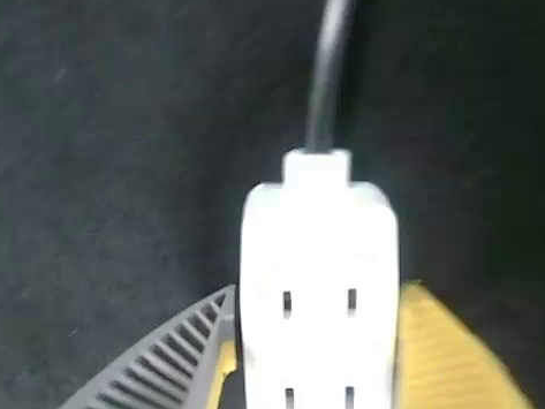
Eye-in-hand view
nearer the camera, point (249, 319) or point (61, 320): Point (249, 319).
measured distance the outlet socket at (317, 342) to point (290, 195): 3 cm.
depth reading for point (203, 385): 9 cm.
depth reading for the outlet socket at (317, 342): 10 cm.
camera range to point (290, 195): 10 cm.
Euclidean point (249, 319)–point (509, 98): 7 cm.
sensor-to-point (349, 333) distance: 10 cm.
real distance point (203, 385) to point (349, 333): 3 cm.
